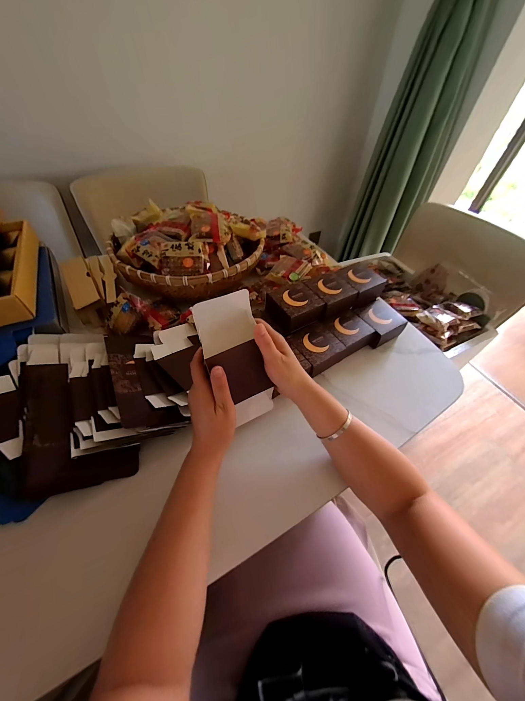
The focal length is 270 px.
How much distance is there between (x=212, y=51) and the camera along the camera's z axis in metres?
1.082

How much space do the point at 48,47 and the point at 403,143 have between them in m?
1.275

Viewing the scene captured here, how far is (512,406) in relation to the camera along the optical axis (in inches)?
51.06

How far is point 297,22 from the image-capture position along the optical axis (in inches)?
42.69

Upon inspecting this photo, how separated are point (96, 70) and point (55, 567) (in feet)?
4.871

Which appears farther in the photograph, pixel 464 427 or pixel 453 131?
pixel 464 427

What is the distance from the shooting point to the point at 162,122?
1.158m

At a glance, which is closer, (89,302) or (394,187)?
(89,302)

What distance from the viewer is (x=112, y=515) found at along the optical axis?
1.250ft

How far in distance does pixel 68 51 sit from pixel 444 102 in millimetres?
1320

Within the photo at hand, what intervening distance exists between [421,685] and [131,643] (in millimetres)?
410

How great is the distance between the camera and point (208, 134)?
1.254 meters

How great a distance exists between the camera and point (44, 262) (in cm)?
60.0

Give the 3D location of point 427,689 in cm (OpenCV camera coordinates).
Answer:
(22.8, 46.8, 36.9)

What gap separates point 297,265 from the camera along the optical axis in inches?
25.18

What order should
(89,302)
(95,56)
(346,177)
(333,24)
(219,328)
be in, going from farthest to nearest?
1. (346,177)
2. (333,24)
3. (95,56)
4. (89,302)
5. (219,328)

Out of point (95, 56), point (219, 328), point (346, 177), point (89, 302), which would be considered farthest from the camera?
point (346, 177)

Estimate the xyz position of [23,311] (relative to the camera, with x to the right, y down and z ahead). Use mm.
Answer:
(-404, -66, 452)

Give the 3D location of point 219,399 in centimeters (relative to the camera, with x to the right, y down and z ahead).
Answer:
(-5.4, 6.2, 33.9)

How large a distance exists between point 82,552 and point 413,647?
0.549 metres

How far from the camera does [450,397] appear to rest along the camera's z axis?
50.1 cm

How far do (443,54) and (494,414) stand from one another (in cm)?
138.6
